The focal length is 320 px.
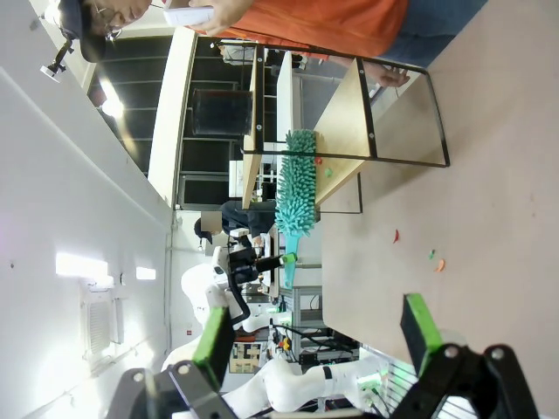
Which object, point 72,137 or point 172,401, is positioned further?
point 72,137

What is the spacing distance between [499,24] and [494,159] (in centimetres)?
21.7

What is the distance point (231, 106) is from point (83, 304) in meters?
3.08

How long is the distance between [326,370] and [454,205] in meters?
0.69

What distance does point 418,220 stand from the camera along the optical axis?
2.019 ft

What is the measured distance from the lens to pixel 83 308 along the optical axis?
2725 mm

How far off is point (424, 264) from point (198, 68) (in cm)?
630.2

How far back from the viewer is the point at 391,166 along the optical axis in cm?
73.9

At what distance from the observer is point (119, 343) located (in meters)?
3.49

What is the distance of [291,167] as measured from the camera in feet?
2.54

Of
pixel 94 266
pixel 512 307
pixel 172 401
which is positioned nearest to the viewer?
pixel 172 401

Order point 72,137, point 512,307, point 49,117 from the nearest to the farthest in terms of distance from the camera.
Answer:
point 512,307
point 49,117
point 72,137

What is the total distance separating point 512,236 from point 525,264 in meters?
0.04

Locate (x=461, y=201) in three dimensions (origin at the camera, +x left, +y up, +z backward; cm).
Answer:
(-31.6, 3.0, -47.3)

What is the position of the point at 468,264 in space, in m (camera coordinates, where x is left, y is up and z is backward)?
(-0.317, -0.075, -0.449)

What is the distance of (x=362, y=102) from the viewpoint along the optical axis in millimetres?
486

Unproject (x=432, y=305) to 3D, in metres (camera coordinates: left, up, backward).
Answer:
(-0.303, -0.166, -0.542)

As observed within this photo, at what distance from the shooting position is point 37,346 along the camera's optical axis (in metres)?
1.87

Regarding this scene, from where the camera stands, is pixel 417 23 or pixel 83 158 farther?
pixel 83 158

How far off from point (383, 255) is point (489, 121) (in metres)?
0.47

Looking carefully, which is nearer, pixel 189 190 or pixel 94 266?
pixel 94 266

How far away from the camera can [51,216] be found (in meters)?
2.25

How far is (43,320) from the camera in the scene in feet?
6.60
